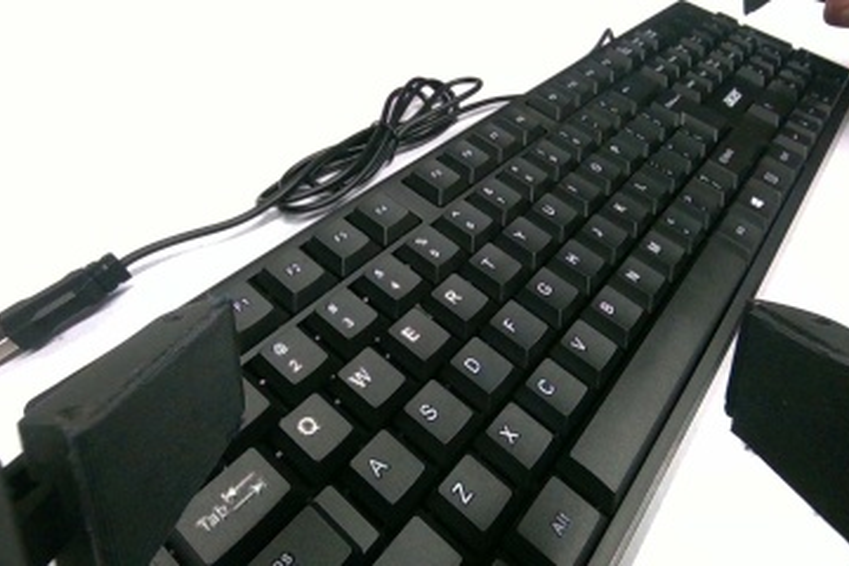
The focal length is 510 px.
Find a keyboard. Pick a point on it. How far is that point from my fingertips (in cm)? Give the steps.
Where the fingertips would meet: pixel (482, 316), depth ≈ 11.4 cm
Keyboard: pixel (489, 321), depth ≈ 15.3 cm
Ahead = object depth - fingertip depth = 15.3 - 11.4 = 3.9 cm
Right of the fingertips ≈ 0.5 cm
Down from the fingertips ≈ 0.4 cm
Total distance = sqrt(ahead^2 + right^2 + down^2) = sqrt(3.9^2 + 0.5^2 + 0.4^2) = 4.0 cm
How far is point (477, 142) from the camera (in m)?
0.211
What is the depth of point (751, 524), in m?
0.142
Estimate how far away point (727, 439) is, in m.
0.158
